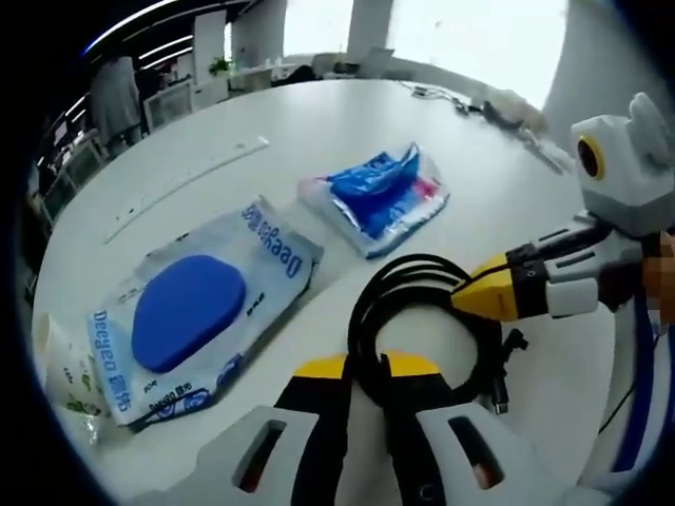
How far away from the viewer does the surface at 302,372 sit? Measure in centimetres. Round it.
8 cm
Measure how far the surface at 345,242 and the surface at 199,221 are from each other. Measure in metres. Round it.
0.15 m
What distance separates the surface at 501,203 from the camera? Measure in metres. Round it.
0.25 m
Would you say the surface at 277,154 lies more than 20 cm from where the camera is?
yes
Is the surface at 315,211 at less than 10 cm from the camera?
no
